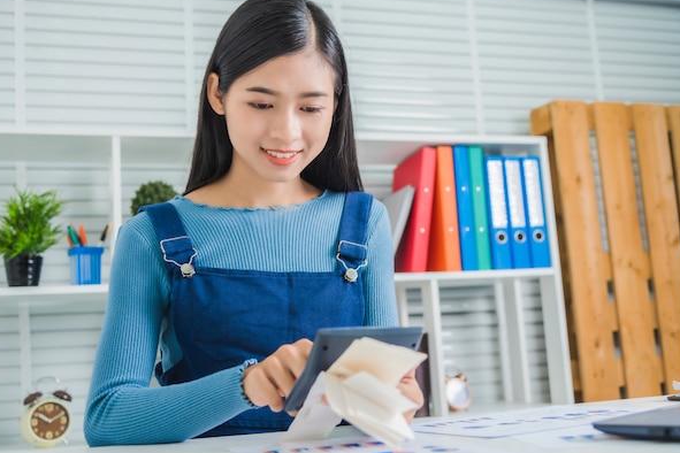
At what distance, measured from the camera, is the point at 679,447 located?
64cm

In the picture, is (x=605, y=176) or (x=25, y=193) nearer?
(x=25, y=193)

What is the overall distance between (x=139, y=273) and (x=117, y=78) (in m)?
1.42

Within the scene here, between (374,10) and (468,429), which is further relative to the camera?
(374,10)

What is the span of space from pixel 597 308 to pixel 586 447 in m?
2.00

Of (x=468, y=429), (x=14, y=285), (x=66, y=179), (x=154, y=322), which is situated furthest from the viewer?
(x=66, y=179)

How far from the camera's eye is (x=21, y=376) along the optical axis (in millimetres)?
2170

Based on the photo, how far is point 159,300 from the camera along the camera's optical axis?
1.20 meters

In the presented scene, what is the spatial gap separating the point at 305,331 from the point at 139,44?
1.58m

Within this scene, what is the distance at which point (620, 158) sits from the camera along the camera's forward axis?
269 cm

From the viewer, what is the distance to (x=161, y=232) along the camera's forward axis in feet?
3.98

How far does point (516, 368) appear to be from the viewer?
99.1 inches

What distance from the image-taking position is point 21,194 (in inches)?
79.2

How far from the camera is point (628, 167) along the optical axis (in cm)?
270

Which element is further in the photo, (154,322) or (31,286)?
(31,286)

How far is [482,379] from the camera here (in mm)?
2584

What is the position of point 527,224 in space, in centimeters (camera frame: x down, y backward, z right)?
(-1, -238, 61)

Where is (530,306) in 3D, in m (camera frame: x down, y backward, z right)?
(0.29, -2.67, 0.70)

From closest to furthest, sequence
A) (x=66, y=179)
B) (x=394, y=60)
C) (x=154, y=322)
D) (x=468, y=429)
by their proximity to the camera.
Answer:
(x=468, y=429), (x=154, y=322), (x=66, y=179), (x=394, y=60)

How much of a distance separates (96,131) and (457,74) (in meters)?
1.39

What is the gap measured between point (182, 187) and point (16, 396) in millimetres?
813

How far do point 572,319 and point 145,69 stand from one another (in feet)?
5.64

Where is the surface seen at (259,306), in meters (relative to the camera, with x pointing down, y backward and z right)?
(0.13, -1.21, -0.14)
